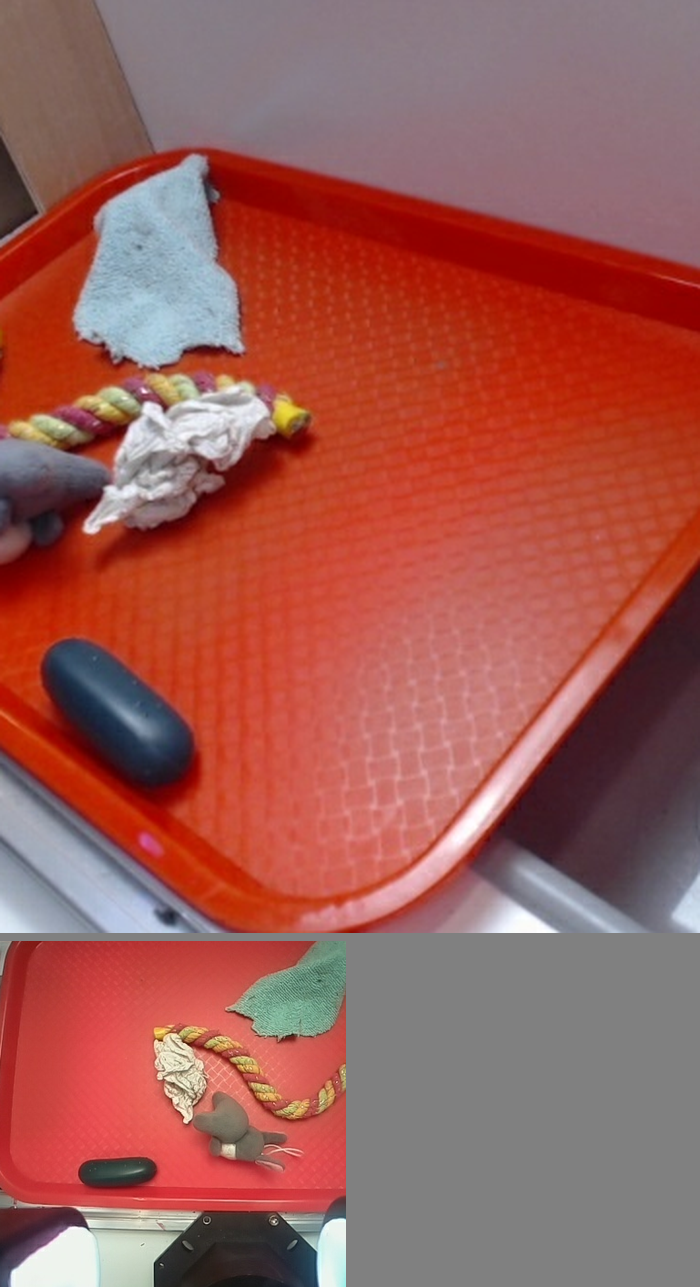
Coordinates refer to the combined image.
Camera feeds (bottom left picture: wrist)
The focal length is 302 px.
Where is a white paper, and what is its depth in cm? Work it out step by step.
Pixel: (178, 1076)
Endpoints: (163, 1039), (196, 1101)
Size in the image = √((196 - 163)² + (1101 - 1039)²) = 70 px
True size ≈ 6.3 cm
Depth = focal length × true size / size in the image = 302 × 6.3 / 70 = 27.2 cm
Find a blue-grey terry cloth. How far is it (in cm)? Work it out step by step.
Pixel: (311, 985)
Endpoints: (292, 966), (334, 1023)
Size in the image = √((334 - 292)² + (1023 - 966)²) = 71 px
True size ≈ 6.8 cm
Depth = focal length × true size / size in the image = 302 × 6.8 / 71 = 28.9 cm
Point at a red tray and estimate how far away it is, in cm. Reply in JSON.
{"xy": [57, 967], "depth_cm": 30.2}
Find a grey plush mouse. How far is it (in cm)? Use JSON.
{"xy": [235, 1131], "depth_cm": 24.4}
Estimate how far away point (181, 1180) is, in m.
0.279
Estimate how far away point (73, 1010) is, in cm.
29.7
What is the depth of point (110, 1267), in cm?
27.5
